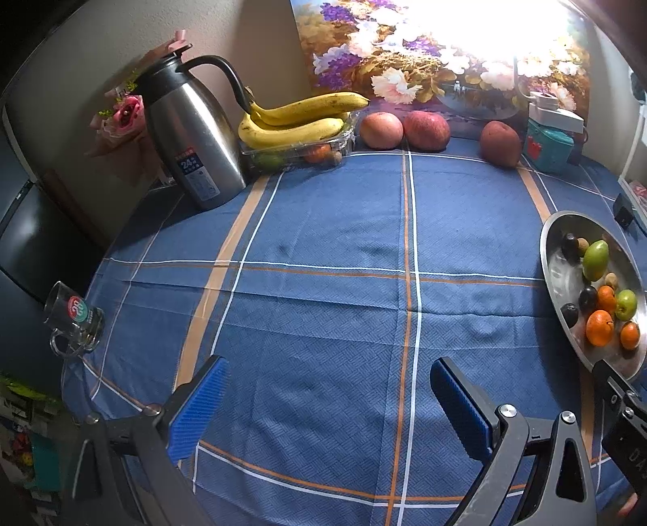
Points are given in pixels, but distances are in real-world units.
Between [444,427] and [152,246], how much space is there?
49.7 centimetres

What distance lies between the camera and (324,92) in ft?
1.16

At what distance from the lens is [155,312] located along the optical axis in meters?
0.28

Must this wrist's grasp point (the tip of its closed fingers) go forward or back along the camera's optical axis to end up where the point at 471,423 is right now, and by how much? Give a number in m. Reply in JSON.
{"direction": "back", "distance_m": 0.063}

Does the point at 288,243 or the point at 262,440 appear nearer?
the point at 262,440

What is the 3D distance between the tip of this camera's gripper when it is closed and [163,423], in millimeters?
90

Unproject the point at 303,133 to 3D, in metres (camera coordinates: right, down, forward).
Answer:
(-0.035, -0.225, 0.320)

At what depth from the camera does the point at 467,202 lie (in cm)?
27.4

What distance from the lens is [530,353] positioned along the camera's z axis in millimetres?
171

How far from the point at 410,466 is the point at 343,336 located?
0.13 meters

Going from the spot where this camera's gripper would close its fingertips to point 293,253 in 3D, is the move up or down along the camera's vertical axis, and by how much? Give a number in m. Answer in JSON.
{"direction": "up", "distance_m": 0.070}

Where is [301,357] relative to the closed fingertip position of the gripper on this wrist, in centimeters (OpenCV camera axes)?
(-2.4, 3.2, 8.9)

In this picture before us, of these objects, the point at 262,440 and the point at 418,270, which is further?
the point at 418,270

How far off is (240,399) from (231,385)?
0.059 feet

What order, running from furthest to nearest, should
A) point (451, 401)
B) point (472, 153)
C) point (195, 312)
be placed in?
point (472, 153) > point (195, 312) > point (451, 401)

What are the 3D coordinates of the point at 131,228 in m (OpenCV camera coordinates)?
(-0.449, -0.128, 0.428)

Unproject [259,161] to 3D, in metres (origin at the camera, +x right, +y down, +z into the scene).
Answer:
(-0.113, -0.204, 0.364)

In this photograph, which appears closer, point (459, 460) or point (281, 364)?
point (459, 460)

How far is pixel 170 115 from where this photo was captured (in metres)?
0.24

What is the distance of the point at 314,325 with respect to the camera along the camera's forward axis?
23.3 centimetres

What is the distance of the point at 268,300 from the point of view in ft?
0.84

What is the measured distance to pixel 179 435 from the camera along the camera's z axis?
0.198 feet

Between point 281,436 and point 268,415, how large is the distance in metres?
0.02

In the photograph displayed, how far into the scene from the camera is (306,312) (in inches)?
9.54

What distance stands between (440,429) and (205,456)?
0.714 feet

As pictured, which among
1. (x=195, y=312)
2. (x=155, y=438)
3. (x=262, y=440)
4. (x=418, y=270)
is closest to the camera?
(x=155, y=438)

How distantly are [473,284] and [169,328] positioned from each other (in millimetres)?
356
